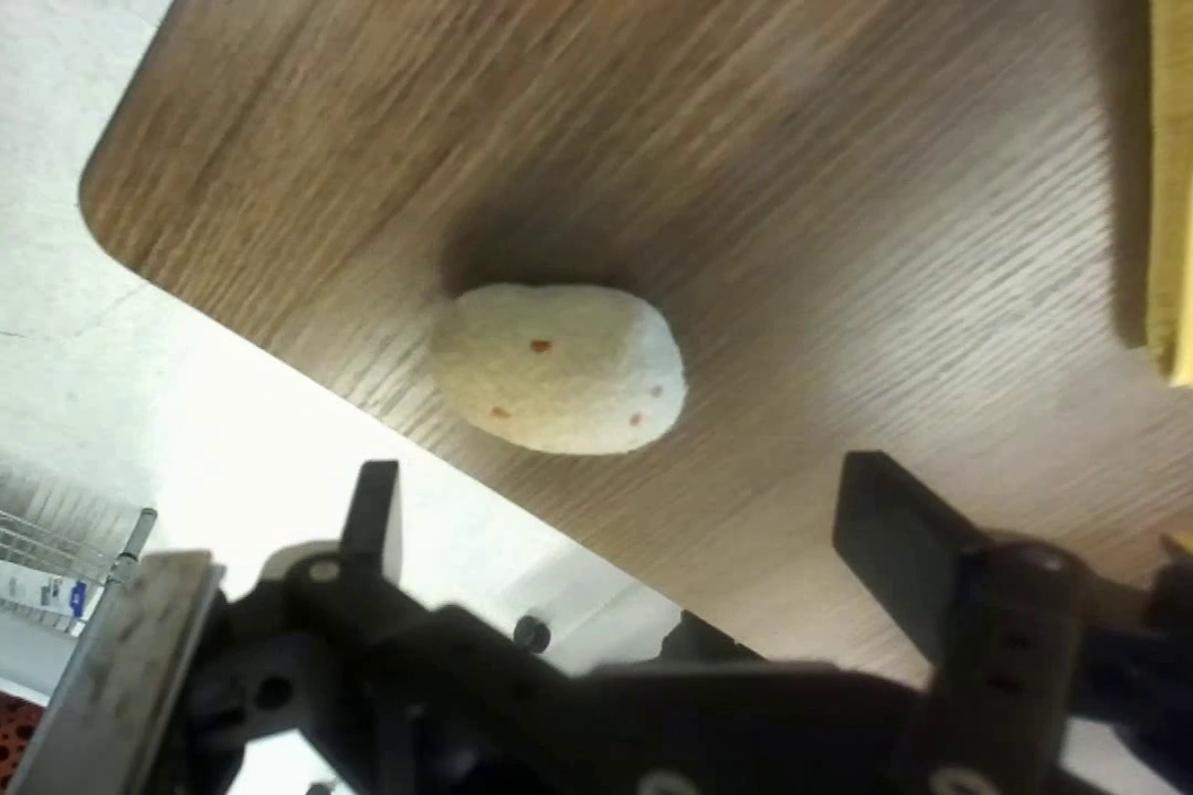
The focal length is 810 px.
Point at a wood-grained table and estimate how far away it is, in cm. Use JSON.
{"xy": [830, 167], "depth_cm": 17.3}
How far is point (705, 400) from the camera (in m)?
0.212
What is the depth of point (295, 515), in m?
1.278
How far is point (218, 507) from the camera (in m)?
1.269
